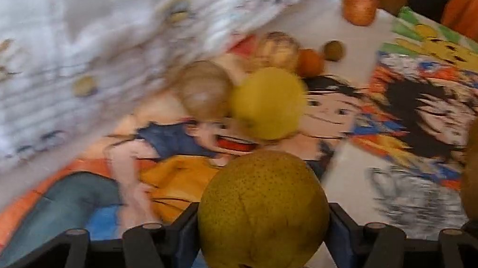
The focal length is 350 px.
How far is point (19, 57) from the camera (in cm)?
12.3
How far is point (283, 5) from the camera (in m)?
0.38
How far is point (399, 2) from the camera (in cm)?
62.9
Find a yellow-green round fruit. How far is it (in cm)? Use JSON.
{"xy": [264, 208], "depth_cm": 11.8}
